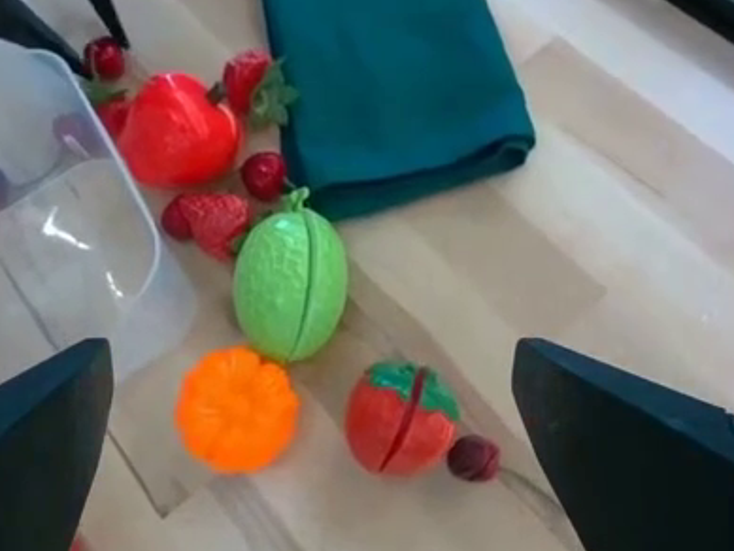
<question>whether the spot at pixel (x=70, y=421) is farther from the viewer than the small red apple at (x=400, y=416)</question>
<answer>No.</answer>
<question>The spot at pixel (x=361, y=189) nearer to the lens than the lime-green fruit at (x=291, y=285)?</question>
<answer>No.</answer>
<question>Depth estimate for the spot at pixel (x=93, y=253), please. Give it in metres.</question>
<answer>0.306</answer>
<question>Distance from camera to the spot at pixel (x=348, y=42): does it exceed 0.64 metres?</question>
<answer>No.</answer>
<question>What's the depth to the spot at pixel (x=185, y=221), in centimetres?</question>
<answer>29.4</answer>
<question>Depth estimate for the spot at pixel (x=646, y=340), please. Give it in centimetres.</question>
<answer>28.7</answer>
